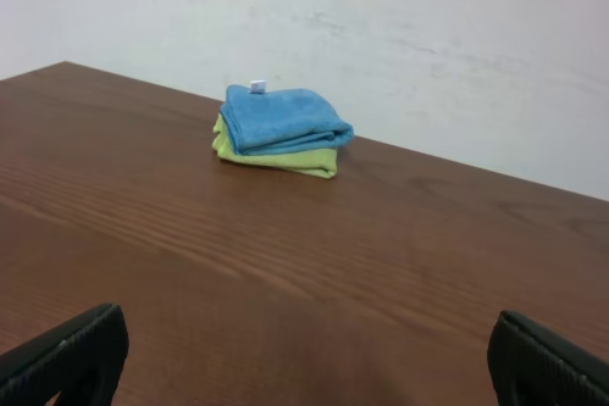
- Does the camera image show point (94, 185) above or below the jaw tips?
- above
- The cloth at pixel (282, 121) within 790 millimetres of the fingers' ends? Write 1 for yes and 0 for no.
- 1
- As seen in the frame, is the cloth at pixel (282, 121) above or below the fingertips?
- above
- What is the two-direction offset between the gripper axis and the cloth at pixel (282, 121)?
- 30 millimetres to the left / 70 millimetres down
